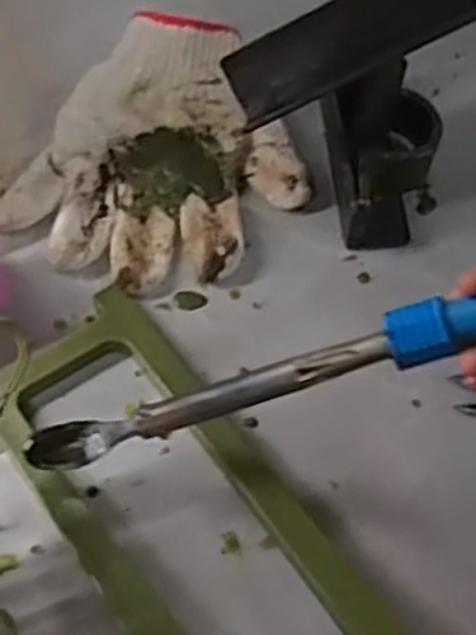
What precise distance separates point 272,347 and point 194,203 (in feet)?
0.32

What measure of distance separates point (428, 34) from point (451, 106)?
0.414ft

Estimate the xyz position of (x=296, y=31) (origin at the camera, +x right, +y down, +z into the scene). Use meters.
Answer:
(0.032, -0.154, 0.514)

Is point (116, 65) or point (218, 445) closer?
point (218, 445)

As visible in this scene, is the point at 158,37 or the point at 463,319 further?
the point at 158,37

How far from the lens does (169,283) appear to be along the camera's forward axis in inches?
20.29

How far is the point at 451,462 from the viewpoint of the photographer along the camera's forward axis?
458 mm

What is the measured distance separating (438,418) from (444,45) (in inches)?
11.28

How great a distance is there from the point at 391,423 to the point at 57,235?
21.2cm

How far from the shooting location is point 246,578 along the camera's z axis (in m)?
0.42

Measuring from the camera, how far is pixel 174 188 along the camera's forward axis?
537mm

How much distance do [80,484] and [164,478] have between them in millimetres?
42

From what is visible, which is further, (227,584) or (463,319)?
(227,584)

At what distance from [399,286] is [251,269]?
8.4 cm

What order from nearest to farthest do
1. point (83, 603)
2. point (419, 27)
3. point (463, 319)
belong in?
point (463, 319), point (83, 603), point (419, 27)

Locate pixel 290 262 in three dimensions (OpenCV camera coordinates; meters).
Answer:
(0.030, -0.031, 0.530)

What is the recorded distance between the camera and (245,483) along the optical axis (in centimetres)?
43.2

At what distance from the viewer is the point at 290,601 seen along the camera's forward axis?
1.372ft

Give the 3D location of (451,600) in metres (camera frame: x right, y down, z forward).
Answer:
(0.102, 0.135, 0.425)

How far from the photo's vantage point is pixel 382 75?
50.5 centimetres

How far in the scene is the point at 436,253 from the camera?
0.54 meters

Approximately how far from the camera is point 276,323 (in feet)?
1.67

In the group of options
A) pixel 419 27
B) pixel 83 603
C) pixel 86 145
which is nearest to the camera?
pixel 83 603
